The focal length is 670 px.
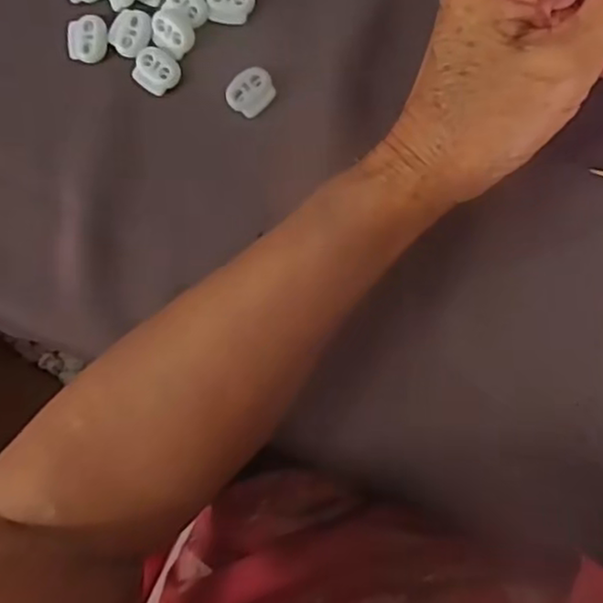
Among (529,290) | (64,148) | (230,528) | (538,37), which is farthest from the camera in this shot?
(230,528)

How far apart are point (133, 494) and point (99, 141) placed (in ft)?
0.533

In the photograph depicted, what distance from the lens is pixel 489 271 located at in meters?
0.294

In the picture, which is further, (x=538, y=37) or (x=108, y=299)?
(x=108, y=299)

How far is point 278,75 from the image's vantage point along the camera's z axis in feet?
0.985

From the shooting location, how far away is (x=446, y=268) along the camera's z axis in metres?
0.293

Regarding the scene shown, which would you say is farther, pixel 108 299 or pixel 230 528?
pixel 230 528

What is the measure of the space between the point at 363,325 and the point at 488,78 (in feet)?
0.390

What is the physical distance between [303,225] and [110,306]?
0.124 metres

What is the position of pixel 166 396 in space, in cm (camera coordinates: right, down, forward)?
(-5.1, 3.5, 26.5)

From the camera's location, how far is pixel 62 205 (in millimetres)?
332

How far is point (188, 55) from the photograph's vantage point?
0.311 metres

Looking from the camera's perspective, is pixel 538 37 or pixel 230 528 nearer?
pixel 538 37

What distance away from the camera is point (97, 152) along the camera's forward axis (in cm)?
32.5

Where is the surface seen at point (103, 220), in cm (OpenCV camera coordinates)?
(-9.4, -4.0, 32.7)

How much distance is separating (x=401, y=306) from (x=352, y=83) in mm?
102

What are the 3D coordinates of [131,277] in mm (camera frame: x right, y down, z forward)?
(-81, -13, 330)

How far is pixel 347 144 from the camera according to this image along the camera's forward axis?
29.2 centimetres

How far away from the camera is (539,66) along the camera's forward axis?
0.214 m

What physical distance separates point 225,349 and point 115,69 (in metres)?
0.153

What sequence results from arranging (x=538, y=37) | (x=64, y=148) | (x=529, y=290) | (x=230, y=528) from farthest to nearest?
(x=230, y=528) → (x=64, y=148) → (x=529, y=290) → (x=538, y=37)

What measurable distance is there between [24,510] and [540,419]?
8.44 inches

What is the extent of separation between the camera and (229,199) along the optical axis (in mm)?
315
